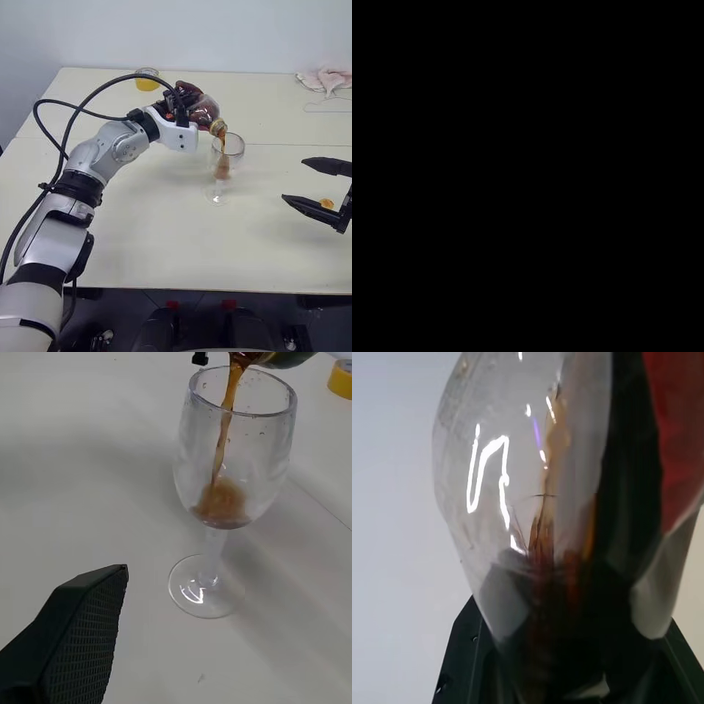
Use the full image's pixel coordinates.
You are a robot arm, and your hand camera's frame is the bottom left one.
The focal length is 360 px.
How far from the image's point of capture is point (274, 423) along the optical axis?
7.05 inches

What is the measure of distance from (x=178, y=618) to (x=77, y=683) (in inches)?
9.07

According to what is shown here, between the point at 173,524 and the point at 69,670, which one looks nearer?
the point at 69,670

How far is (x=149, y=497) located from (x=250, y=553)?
0.413 feet

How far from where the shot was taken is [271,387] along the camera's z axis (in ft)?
0.668

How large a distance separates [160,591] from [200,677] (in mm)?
81

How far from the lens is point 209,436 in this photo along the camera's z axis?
7.38 inches

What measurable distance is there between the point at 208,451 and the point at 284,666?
180 mm

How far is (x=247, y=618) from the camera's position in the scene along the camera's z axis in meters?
0.297

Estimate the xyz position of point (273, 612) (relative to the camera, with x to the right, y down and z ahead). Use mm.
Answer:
(85, 74, 303)

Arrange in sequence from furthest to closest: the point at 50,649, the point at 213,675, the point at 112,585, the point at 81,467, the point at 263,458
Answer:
1. the point at 81,467
2. the point at 213,675
3. the point at 263,458
4. the point at 112,585
5. the point at 50,649

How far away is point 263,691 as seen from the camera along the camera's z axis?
0.832 ft

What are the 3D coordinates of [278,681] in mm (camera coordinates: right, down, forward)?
(77, 116, 259)

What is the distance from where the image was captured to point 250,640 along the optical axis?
28.2 cm

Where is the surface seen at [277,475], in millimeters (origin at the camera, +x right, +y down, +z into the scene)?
(60, -31, 208)

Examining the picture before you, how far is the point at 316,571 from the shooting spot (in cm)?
33.8

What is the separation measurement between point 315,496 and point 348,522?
2.06 inches

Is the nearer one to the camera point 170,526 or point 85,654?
point 85,654

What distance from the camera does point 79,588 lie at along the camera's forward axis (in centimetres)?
8.0

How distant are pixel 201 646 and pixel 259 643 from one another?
0.048 metres

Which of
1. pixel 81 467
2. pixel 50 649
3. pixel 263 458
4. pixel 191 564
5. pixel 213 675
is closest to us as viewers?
pixel 50 649

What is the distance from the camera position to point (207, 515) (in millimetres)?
216

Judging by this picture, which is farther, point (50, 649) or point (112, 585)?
point (112, 585)
